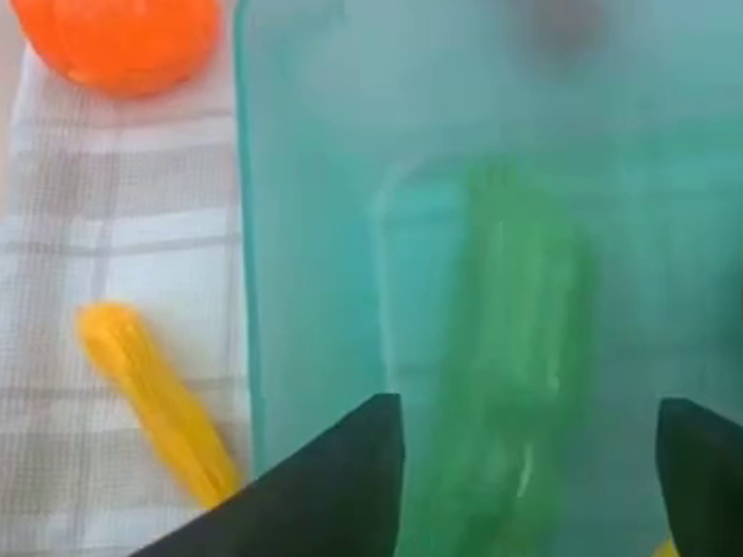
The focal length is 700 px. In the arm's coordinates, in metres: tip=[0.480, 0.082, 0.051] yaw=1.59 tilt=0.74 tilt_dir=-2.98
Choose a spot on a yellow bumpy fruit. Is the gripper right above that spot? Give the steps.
Yellow bumpy fruit: pixel (117, 343)
Going straight down, the gripper lands at: (536, 482)
Error right in the picture ≈ -0.099 m
Error up in the picture ≈ 0.035 m
Picture right, in the arm's axes = (cos(yaw), sin(yaw)) = (cos(1.59), sin(1.59)) = (-0.019, 1.000)
Picture up, in the arm's axes = (-sin(yaw), cos(yaw)) = (-1.000, -0.019)
Move = error right × picture right + error up × picture up = -0.099 × (-0.019, 1.000) + 0.035 × (-1.000, -0.019) = (-0.033, -0.100) m
Target = tip + move = (0.480, 0.082) + (-0.033, -0.100) = (0.447, -0.018) m
Length of the move = √((-0.033)² + (-0.100)²) = 0.105 m
Lined up (within 0.02 m)? 0.105 ≥ 0.02, so no
